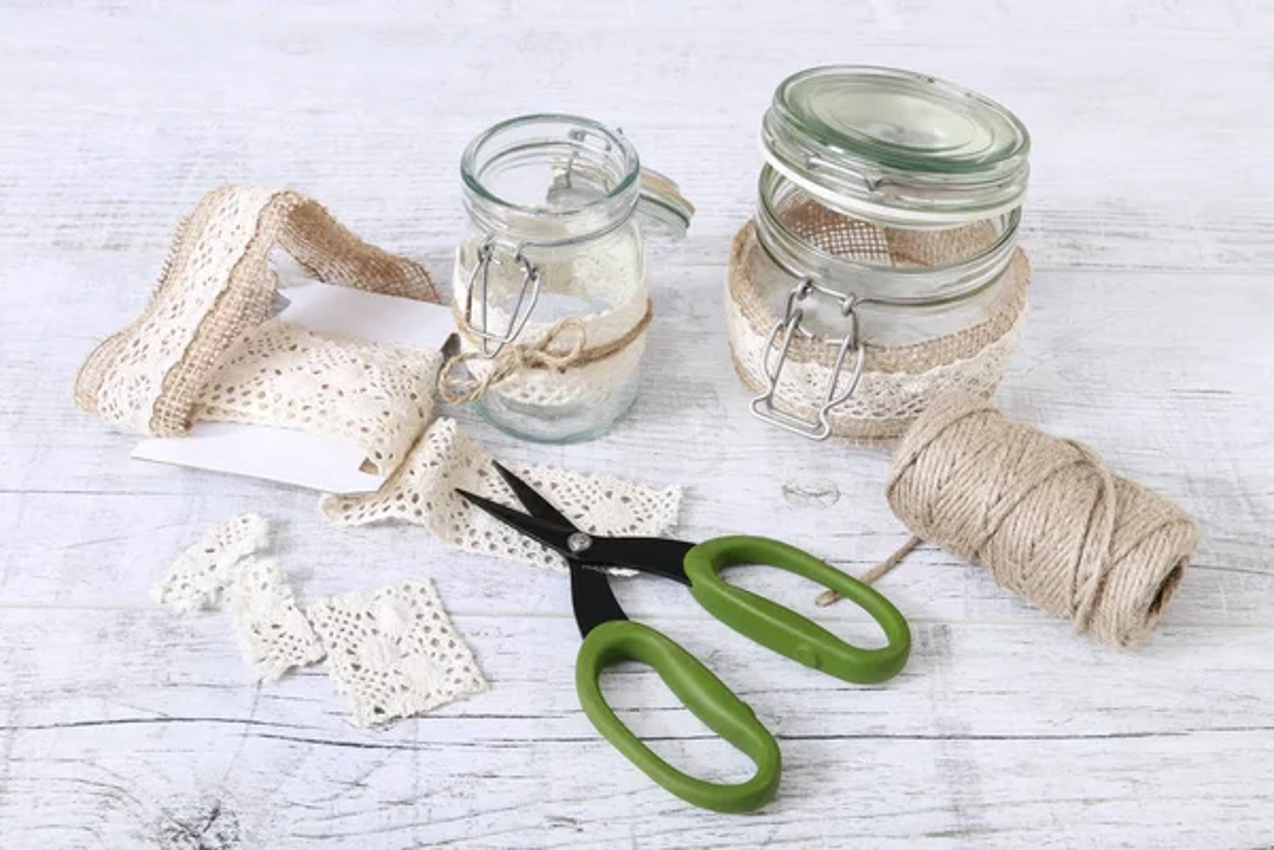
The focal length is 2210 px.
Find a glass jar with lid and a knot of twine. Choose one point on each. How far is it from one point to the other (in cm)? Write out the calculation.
Glass jar with lid: at (877, 249), depth ≈ 84.0 cm
Knot of twine: at (1037, 517), depth ≈ 72.8 cm
Difference across the image ≈ 10.5 cm
Depth difference = 84.0 - 72.8 = 11.2 cm
Distance = sqrt(difference across the image^2 + depth difference^2) = sqrt(10.5^2 + 11.2^2) = 15.4 cm
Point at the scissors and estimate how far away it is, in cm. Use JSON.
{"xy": [682, 664], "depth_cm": 70.7}
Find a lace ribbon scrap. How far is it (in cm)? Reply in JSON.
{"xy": [483, 479], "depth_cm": 78.9}
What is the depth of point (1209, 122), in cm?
102.6
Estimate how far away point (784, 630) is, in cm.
72.1
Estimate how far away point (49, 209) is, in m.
0.921
